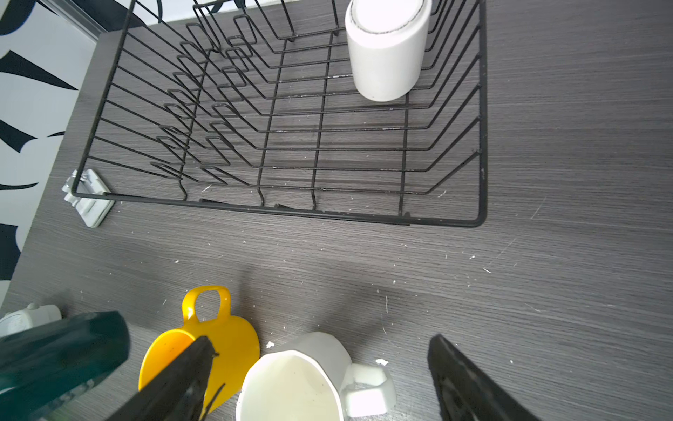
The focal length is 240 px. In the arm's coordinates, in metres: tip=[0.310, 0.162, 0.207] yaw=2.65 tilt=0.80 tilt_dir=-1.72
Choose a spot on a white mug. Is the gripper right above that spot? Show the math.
White mug: pixel (286, 386)
Spot straight below the gripper: (373, 305)
Gap right in the image ~ -0.084 m
Gap up in the image ~ -0.069 m
Image right, in the arm's axes = (cos(yaw), sin(yaw)) = (cos(2.65), sin(2.65)) = (-0.882, 0.472)
Image up, in the arm's axes = (-sin(yaw), cos(yaw)) = (-0.472, -0.882)
Move = gap right * image right + gap up * image up = -0.084 * (-0.882, 0.472) + (-0.069) * (-0.472, -0.882) = (0.107, 0.021) m
Target = tip + move = (0.310, 0.162) + (0.107, 0.021) = (0.417, 0.183) m
Distance to move = sqrt(0.107**2 + 0.021**2) = 0.109 m
Lined up (within 0.02 m)? 0.109 >= 0.02, so no
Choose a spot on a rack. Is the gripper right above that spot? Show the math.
Rack: pixel (328, 146)
Spot straight below the gripper: (373, 305)
Gap right in the image ~ -0.050 m
Gap up in the image ~ 0.197 m
Image right, in the arm's axes = (cos(yaw), sin(yaw)) = (cos(2.65), sin(2.65)) = (-0.882, 0.472)
Image up, in the arm's axes = (-sin(yaw), cos(yaw)) = (-0.472, -0.882)
Move = gap right * image right + gap up * image up = -0.050 * (-0.882, 0.472) + 0.197 * (-0.472, -0.882) = (-0.049, -0.197) m
Target = tip + move = (0.310, 0.162) + (-0.049, -0.197) = (0.261, -0.035) m
Distance to move = sqrt((-0.049)**2 + (-0.197)**2) = 0.203 m
Lined up (within 0.02 m)? 0.203 >= 0.02, so no
